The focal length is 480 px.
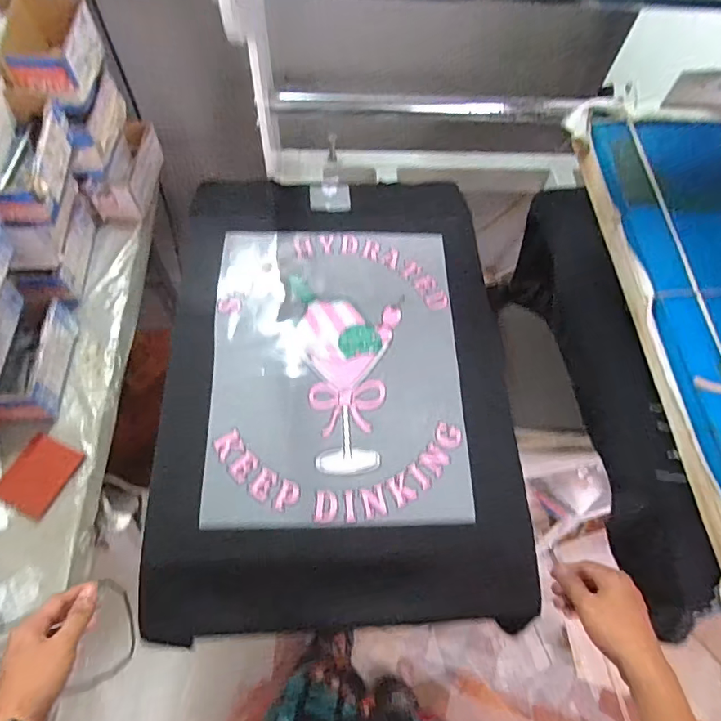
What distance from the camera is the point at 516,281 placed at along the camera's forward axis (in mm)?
853

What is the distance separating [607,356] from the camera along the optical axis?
1.976ft

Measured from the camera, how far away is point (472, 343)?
2.006ft

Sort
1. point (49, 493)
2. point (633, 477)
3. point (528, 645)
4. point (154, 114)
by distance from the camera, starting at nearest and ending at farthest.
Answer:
point (633, 477) → point (49, 493) → point (154, 114) → point (528, 645)

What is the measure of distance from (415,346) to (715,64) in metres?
0.502

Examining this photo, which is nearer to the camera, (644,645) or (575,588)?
(644,645)

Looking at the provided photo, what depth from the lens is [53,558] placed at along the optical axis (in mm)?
582

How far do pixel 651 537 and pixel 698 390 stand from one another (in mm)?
187

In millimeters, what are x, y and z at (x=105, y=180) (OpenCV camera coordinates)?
(-408, -289, 775)

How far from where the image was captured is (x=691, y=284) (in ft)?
1.710

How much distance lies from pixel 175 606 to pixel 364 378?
1.010 feet

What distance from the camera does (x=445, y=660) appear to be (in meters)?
1.198

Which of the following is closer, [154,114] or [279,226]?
[279,226]

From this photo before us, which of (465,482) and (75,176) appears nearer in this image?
(465,482)

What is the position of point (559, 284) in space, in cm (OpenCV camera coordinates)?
(29.9, -11.4, 72.7)

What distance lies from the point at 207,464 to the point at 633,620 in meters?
0.450

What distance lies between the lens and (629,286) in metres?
0.560

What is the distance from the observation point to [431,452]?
542 millimetres

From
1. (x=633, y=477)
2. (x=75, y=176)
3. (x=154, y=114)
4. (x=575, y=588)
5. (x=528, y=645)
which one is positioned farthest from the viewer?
(x=528, y=645)

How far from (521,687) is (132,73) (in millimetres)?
1574

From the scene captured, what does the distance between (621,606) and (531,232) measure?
57.8 cm

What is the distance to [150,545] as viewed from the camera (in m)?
0.484

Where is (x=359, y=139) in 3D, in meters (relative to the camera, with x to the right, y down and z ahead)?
(-0.002, -0.411, 0.899)
